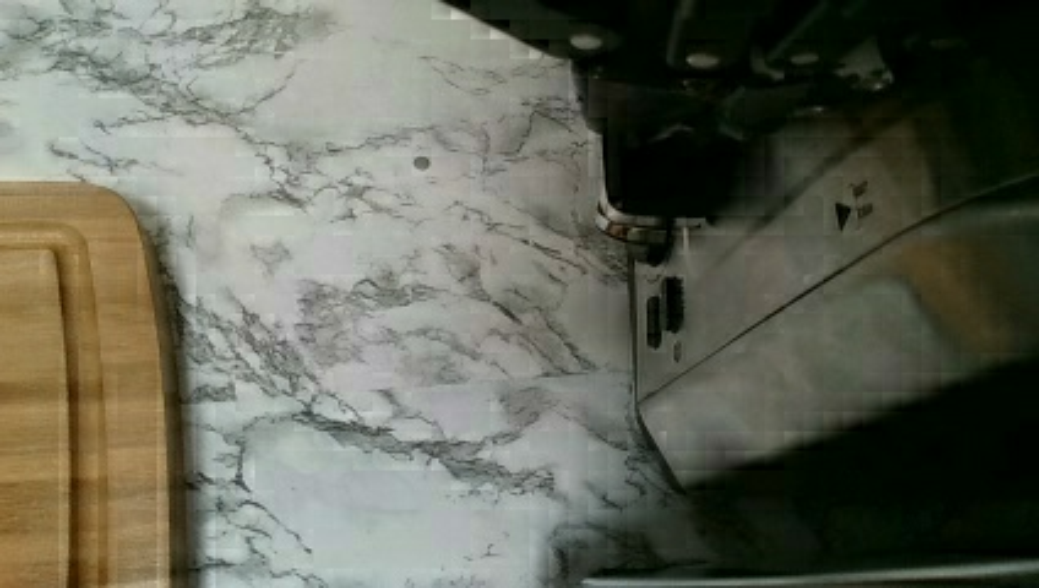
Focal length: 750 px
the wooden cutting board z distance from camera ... 21.2 cm
